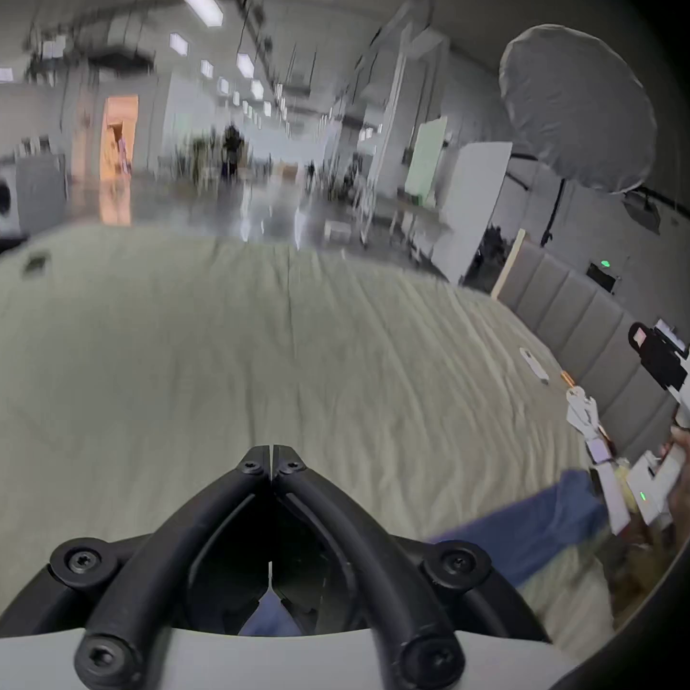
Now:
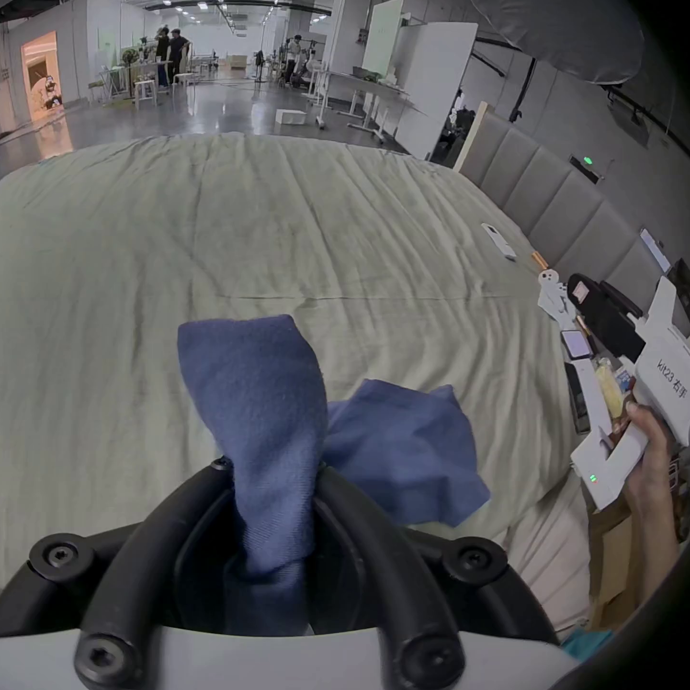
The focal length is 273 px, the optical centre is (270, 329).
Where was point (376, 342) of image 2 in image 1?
[451, 458]
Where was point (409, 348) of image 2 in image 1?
[476, 465]
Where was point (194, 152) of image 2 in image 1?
[275, 260]
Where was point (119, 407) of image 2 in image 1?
hidden
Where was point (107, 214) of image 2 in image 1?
[201, 301]
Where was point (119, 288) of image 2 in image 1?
[226, 383]
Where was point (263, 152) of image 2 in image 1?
[336, 272]
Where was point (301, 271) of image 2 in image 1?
[390, 395]
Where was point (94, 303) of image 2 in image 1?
[198, 391]
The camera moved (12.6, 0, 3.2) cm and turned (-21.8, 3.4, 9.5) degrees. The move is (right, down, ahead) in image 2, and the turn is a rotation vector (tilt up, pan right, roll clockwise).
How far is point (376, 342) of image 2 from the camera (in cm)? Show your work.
Same point in image 1: (451, 458)
Lens distortion: too large to triangulate
Estimated depth ≈ 33.5 cm
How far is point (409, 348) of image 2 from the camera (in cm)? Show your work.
Same point in image 1: (476, 465)
Lens distortion: too large to triangulate
Estimated depth ≈ 33.7 cm
